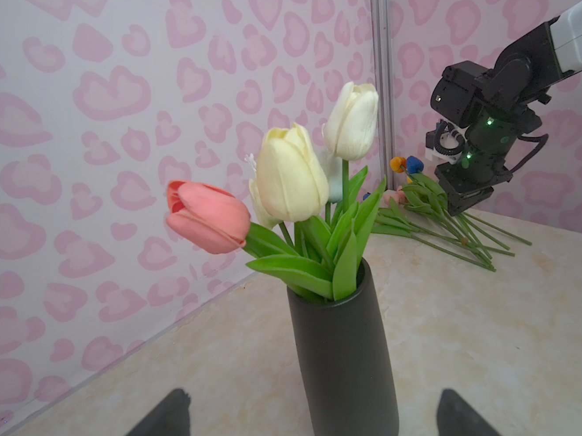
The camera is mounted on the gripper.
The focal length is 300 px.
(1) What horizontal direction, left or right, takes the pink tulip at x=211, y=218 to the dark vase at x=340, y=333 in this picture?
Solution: right
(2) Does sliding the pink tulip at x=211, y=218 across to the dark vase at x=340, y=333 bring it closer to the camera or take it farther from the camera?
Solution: farther
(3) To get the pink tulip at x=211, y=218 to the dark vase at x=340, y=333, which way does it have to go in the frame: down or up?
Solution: down
